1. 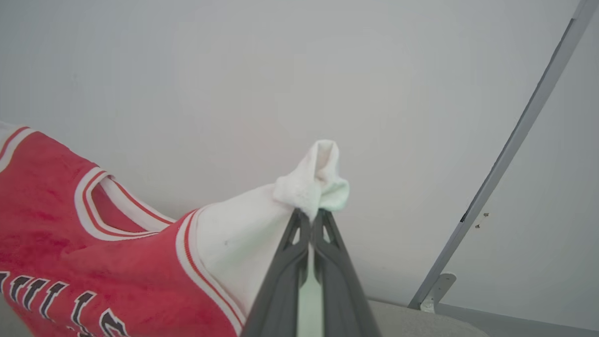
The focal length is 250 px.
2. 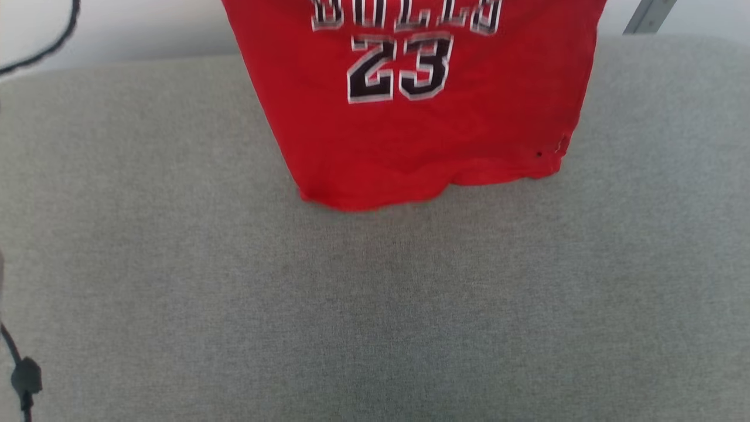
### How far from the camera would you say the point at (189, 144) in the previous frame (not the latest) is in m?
0.472 meters.

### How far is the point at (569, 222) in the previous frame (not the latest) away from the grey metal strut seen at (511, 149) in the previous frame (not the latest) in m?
0.264 meters.

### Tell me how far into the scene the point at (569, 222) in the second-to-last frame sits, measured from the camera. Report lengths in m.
0.490 meters.

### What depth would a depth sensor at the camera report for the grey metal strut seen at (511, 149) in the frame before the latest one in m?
0.417 meters.

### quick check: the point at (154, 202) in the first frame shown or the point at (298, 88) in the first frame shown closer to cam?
The point at (298, 88) in the first frame shown.

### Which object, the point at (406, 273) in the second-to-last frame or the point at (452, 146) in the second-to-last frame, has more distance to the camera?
The point at (406, 273) in the second-to-last frame.

